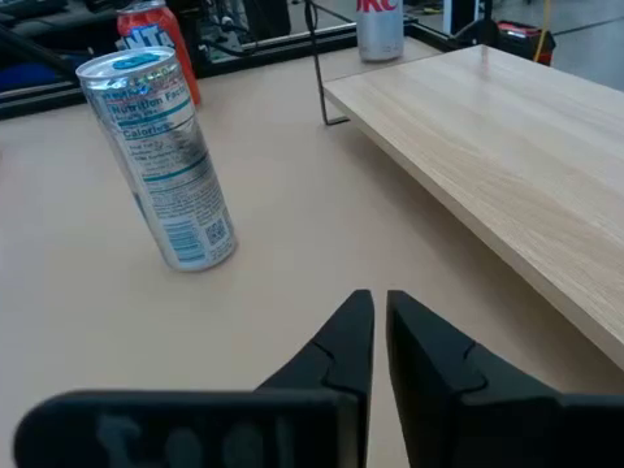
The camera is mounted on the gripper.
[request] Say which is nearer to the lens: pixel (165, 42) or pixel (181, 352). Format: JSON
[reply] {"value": "pixel (181, 352)"}
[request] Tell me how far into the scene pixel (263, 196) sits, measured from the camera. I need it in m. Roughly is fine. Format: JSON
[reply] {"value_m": 0.35}
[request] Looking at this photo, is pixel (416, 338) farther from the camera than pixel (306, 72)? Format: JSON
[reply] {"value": false}
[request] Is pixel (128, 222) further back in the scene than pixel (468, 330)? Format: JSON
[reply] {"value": true}
